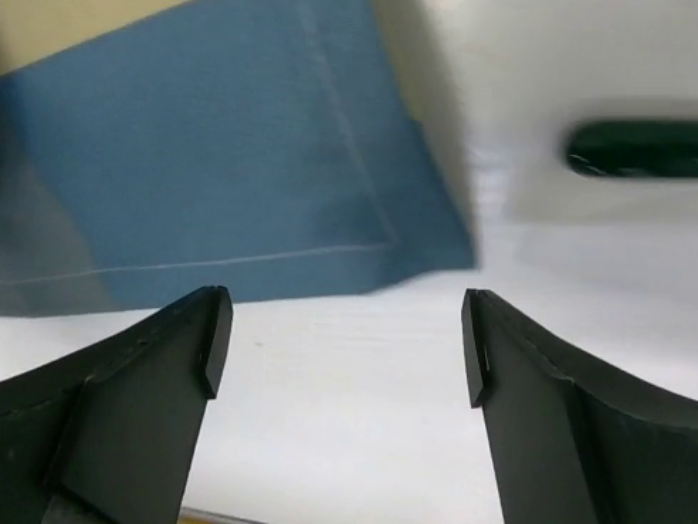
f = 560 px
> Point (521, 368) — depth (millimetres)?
101mm
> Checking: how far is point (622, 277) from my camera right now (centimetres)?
16.0cm
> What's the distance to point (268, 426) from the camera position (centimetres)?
27.2cm
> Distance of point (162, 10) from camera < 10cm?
No
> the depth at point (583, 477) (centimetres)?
7.2cm
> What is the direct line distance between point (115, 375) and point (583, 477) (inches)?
2.8in
